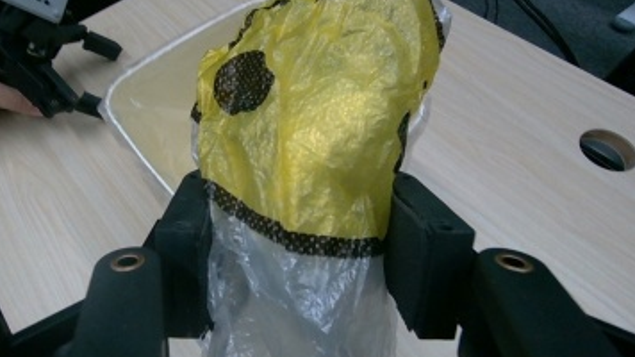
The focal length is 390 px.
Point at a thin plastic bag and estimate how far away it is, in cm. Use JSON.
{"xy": [313, 84], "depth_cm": 8.0}
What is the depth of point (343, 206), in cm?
7.7
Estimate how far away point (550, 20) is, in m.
1.370
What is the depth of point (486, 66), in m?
0.433
